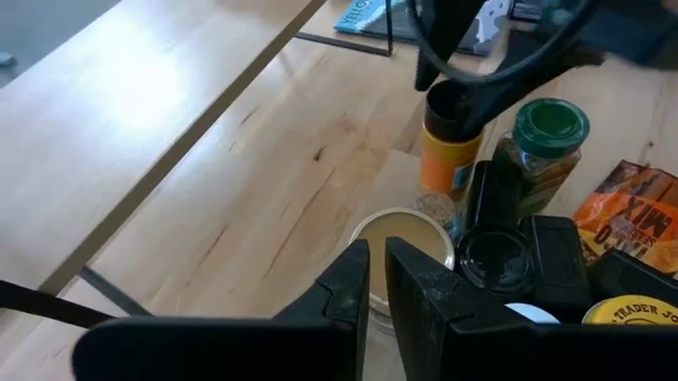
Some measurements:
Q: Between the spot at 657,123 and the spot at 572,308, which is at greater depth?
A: the spot at 657,123
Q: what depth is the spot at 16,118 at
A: 25.0 centimetres
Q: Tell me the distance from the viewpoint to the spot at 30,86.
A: 27.0 centimetres
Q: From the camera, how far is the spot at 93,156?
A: 21.7 centimetres
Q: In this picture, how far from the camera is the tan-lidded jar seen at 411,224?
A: 20.0 centimetres
